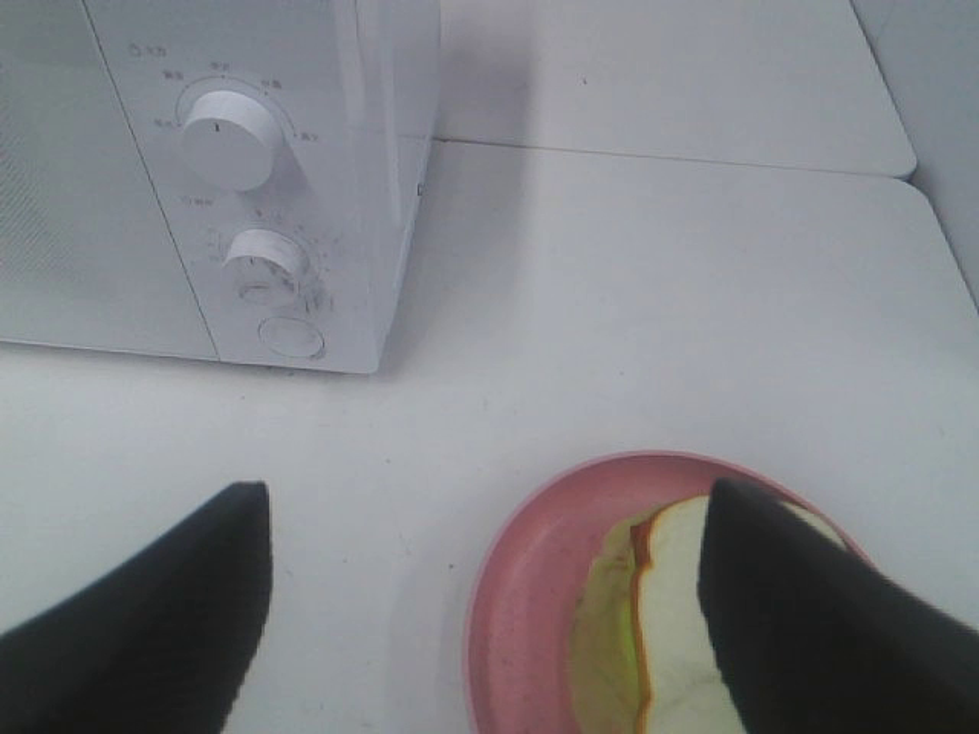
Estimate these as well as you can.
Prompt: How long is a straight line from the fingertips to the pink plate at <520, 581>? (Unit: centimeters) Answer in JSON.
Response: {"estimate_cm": 28.1}

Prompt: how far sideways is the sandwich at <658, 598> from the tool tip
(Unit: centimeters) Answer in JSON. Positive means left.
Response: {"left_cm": -7.7}

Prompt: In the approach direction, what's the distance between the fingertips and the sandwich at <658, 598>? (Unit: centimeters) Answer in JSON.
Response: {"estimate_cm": 16.8}

